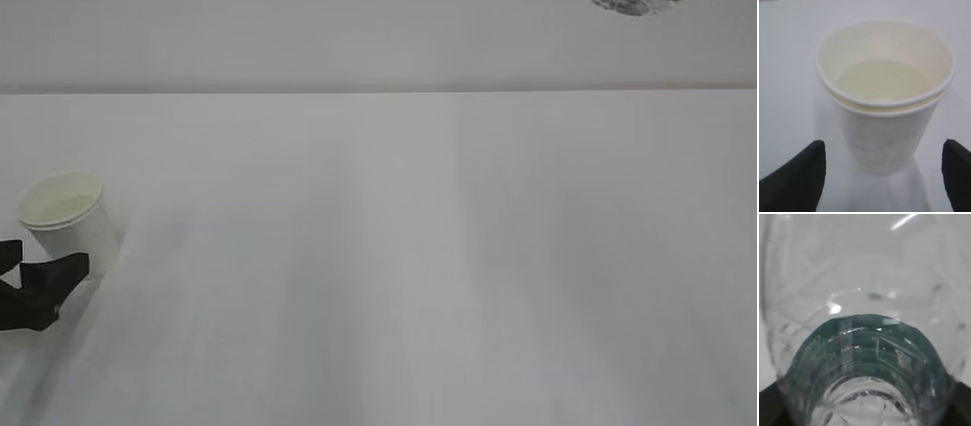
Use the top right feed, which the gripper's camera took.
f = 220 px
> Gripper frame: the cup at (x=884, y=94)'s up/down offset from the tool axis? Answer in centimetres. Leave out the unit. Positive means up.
1.5
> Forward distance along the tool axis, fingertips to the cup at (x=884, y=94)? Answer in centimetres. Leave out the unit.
5.9
